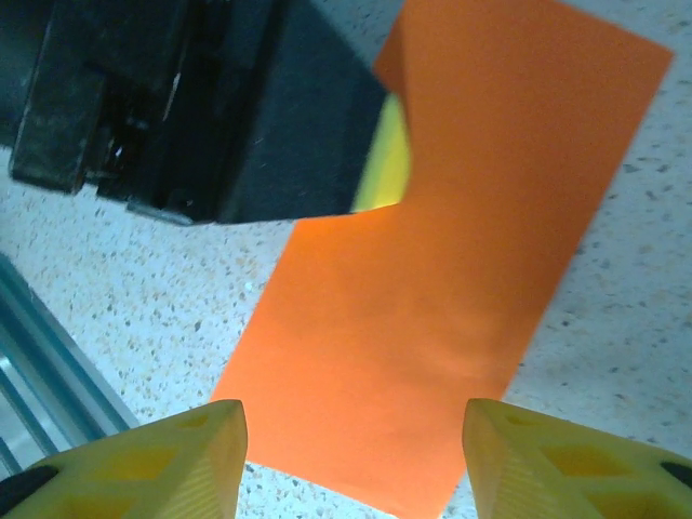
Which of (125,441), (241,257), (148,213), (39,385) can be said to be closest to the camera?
(125,441)

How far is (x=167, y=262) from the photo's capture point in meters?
0.227

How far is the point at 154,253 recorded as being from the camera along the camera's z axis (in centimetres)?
23.1

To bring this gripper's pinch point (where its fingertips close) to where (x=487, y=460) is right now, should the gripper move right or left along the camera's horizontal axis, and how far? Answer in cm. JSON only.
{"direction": "right", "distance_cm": 2.4}

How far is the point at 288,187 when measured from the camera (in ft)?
0.354

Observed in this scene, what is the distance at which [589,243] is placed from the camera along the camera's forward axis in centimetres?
15.6

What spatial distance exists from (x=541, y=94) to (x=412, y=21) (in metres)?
0.067

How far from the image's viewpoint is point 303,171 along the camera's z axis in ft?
0.358

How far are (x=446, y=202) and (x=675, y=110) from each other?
0.281ft

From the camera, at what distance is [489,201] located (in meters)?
0.170

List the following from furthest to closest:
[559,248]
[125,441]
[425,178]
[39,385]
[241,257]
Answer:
[39,385] → [241,257] → [425,178] → [559,248] → [125,441]

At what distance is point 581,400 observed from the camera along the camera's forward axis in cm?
15.2

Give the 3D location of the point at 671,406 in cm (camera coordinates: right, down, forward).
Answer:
(11.0, 4.8, 14.3)

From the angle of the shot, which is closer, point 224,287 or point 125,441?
point 125,441

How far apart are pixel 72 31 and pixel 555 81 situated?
162mm

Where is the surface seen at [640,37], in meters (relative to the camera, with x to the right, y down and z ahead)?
(0.109, -0.084, 0.156)

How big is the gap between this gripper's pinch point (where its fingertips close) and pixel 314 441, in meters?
0.106

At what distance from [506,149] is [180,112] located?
4.94 inches

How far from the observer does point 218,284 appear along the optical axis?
21.3 centimetres

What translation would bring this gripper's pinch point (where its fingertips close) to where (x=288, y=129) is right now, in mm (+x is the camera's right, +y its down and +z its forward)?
(-16, -68, 11)

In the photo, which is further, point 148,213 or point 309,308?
point 309,308

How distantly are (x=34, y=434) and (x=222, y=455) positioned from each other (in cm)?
24.8

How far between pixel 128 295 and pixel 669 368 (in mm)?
251

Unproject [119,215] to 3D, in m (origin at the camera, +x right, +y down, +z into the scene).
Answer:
(-0.132, -0.028, 0.243)

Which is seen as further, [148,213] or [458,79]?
[458,79]

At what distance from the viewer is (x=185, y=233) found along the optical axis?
0.224 metres

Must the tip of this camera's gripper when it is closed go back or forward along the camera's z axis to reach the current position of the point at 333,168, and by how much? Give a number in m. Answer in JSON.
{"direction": "forward", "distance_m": 0.020}
